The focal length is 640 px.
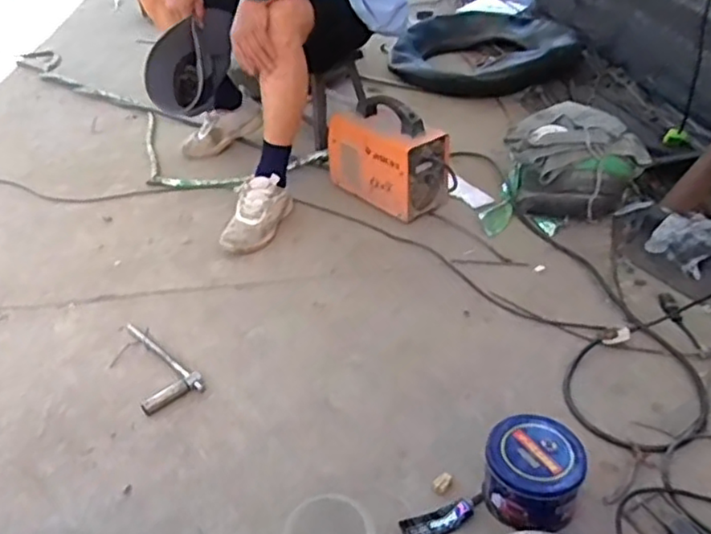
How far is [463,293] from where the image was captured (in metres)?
1.233

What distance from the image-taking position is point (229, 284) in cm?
130.2

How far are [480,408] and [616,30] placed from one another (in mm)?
1260

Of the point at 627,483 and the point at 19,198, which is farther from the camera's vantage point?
the point at 19,198

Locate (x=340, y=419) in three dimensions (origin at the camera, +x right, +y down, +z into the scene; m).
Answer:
(-0.025, 0.248, 1.047)

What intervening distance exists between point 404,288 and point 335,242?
0.214 metres

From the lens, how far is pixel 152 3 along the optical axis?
1.475 meters

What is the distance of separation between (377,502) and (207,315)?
503 mm

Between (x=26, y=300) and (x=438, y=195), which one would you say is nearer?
(x=26, y=300)

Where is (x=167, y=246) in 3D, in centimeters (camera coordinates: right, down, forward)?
(-41.5, -4.5, 140.5)

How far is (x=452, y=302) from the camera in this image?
1.216 metres

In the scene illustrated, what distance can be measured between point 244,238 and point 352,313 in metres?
0.306

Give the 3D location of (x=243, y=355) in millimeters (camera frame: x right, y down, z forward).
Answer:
(-198, 156, 1123)

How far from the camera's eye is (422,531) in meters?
0.843

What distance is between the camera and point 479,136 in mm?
1746

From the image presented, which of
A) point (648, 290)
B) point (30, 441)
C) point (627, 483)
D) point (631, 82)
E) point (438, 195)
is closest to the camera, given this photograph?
point (627, 483)

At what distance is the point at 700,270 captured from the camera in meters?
1.186

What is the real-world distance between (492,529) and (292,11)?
95.9 centimetres

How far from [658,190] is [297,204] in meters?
0.792

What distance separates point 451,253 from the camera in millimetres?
1328

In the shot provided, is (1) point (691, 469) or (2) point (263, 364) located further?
(2) point (263, 364)

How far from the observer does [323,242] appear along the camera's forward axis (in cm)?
138.9

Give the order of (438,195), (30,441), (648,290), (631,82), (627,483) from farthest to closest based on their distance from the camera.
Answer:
1. (631,82)
2. (438,195)
3. (648,290)
4. (30,441)
5. (627,483)
